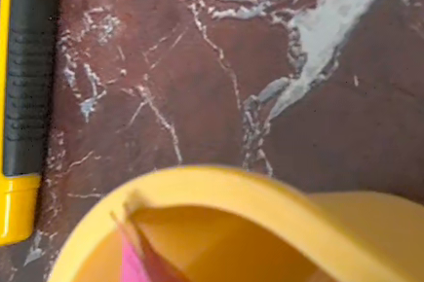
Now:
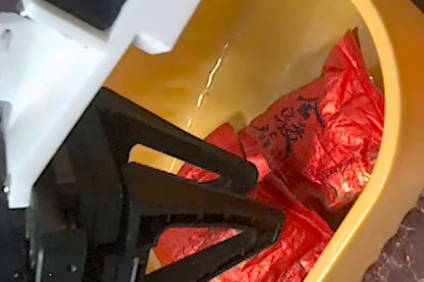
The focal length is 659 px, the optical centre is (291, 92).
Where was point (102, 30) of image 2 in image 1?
out of view
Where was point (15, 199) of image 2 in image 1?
out of view
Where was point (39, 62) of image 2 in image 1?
out of view
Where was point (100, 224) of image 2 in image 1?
out of view
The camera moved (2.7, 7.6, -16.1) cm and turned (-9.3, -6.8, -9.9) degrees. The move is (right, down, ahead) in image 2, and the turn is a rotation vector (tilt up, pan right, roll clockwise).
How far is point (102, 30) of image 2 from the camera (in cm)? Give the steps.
In image 1: out of view, so can't triangulate
Estimated depth ≈ 20.0 cm
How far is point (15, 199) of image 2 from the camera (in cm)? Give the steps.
In image 1: out of view, so can't triangulate
Estimated depth ≈ 20.9 cm
